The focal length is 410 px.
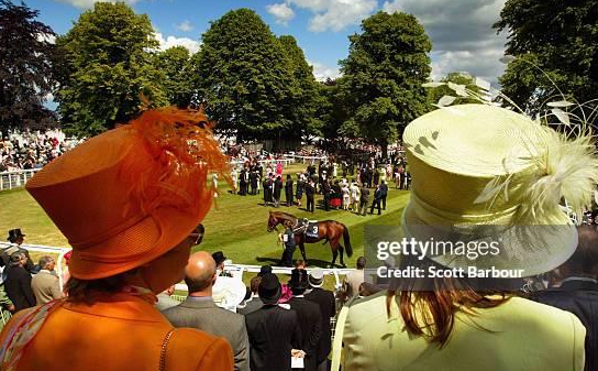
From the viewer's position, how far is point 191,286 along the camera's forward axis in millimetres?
3484

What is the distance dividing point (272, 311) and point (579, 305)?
117 inches

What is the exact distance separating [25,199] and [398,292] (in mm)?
25155

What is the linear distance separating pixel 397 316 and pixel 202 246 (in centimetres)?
1394

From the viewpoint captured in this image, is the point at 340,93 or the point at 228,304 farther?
the point at 340,93

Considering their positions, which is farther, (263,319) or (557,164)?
(263,319)

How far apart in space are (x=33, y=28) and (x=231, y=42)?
19033 millimetres

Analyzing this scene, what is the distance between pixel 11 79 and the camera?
3718 centimetres

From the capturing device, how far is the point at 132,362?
1391 mm

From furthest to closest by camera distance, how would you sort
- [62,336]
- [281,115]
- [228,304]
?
[281,115]
[228,304]
[62,336]

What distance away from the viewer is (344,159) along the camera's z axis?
39.9 m

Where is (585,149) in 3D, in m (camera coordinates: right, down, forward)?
(0.96, -0.12, 1.37)

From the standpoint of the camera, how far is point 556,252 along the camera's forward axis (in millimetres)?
1335

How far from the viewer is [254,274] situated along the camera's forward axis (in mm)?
11290

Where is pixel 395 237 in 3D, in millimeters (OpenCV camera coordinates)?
(373, 200, 1587)

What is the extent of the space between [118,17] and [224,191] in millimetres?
23091

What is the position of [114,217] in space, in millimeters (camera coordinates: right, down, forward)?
(-673, 117, 1509)

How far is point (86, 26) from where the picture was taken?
3864 centimetres

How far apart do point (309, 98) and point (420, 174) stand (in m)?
54.5

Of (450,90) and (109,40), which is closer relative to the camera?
(450,90)

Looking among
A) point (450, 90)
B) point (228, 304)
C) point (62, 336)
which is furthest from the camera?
point (228, 304)

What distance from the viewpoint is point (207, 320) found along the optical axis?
3473 mm

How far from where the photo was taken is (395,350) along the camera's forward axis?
4.12 feet
